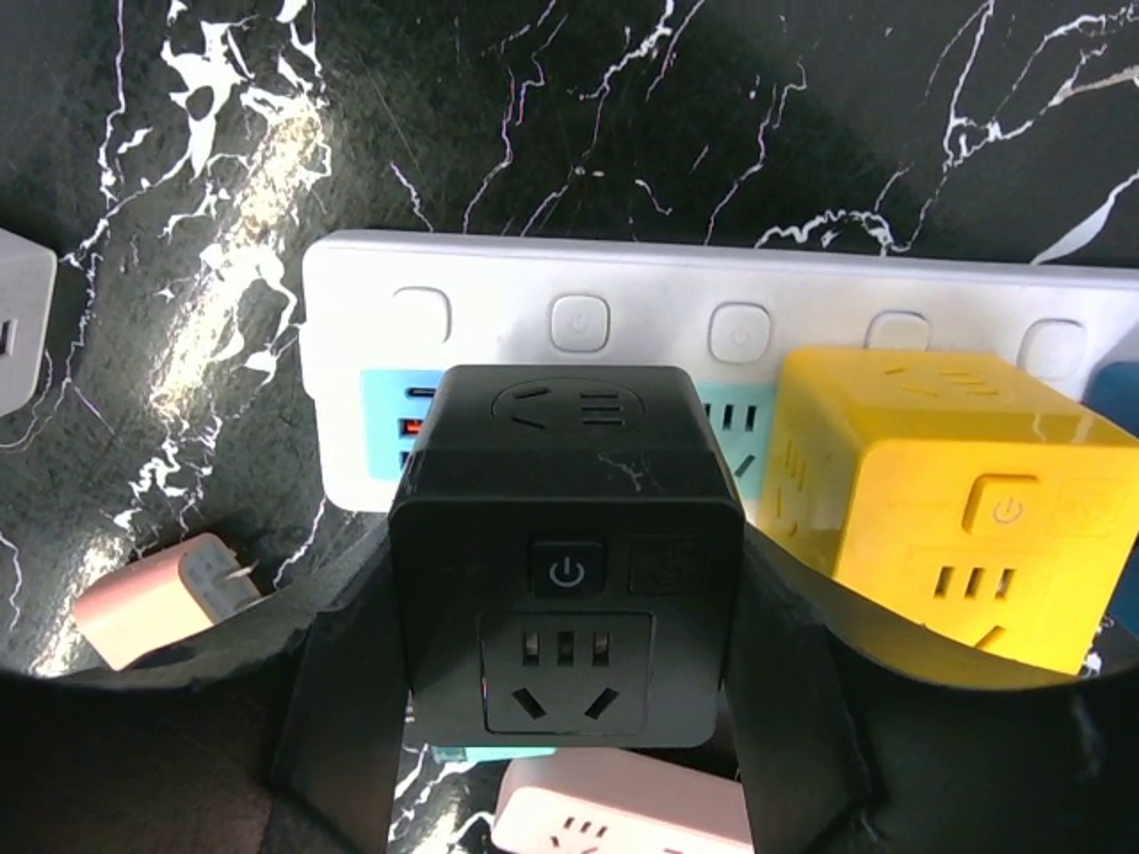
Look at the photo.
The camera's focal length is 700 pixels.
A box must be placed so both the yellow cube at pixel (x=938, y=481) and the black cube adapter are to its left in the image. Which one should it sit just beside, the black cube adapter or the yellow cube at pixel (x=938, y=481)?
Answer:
the yellow cube
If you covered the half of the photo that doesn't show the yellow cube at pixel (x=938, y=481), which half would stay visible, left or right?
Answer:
right
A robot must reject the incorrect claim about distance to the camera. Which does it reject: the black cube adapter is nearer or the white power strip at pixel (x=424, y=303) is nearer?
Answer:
the white power strip is nearer
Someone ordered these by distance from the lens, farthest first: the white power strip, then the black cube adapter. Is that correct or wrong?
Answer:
correct
